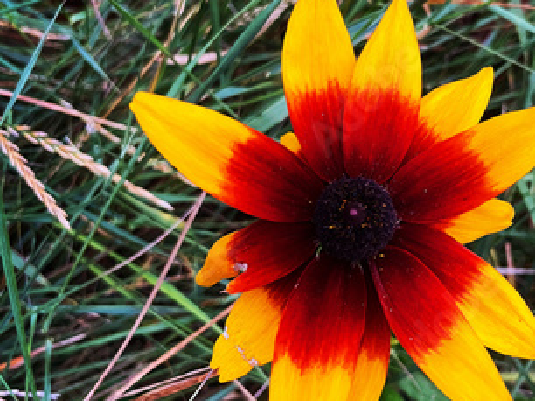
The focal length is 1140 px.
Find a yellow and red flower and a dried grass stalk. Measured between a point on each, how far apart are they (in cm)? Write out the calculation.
Yellow and red flower: pixel (362, 228), depth ≈ 21.7 cm
Dried grass stalk: pixel (86, 163), depth ≈ 25.0 cm
Offset across the image ≈ 6.2 cm
Depth offset = 25.0 - 21.7 = 3.3 cm
Straight-line distance = √(offset across the image² + depth offset²) = √(6.2² + 3.3²) = 7.0 cm
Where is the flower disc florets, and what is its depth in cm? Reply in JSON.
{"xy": [354, 219], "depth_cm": 21.6}
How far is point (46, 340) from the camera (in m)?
0.288
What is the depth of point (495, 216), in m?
0.232
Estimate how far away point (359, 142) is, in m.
0.222
